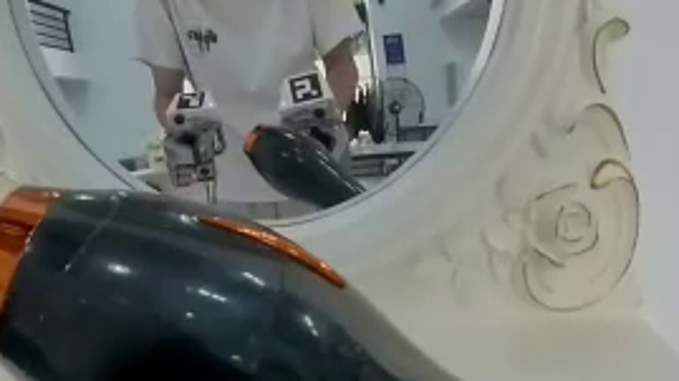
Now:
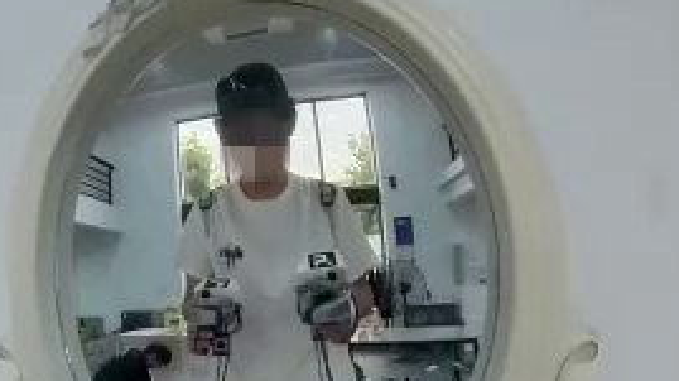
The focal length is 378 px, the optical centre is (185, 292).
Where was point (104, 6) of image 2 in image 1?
out of view
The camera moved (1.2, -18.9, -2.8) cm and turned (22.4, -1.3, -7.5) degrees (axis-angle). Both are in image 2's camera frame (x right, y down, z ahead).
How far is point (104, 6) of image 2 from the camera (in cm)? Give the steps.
Match in image 1: out of view, so can't triangulate
Estimated depth ≈ 37.1 cm
